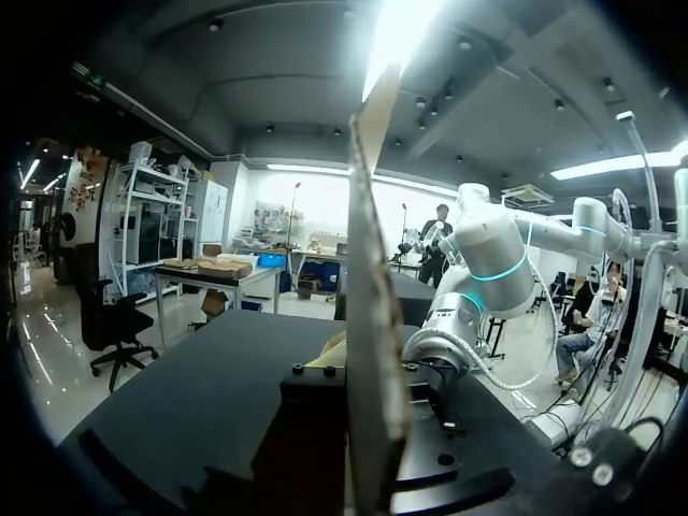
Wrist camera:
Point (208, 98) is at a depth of 7.1 feet.
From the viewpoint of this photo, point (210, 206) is 10.6 feet away.
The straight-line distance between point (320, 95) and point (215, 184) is 7.6 feet.
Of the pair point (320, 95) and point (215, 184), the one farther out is point (215, 184).
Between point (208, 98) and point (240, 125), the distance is 4.2 feet.
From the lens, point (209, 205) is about 10.4 feet away.
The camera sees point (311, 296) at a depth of 12.9 feet.
